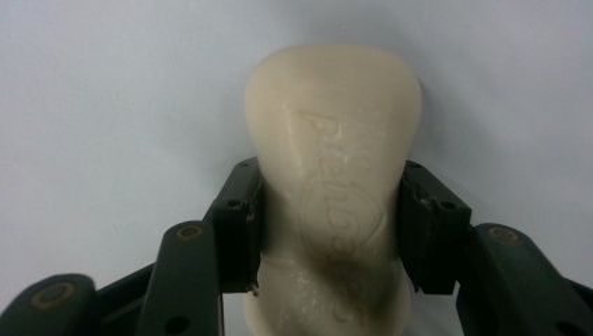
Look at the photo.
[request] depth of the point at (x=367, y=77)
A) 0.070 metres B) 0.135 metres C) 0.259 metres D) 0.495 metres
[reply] A) 0.070 metres
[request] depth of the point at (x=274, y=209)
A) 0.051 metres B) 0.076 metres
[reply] B) 0.076 metres
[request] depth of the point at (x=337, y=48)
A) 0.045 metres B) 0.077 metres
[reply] B) 0.077 metres
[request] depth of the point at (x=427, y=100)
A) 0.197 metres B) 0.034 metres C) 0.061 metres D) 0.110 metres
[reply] D) 0.110 metres
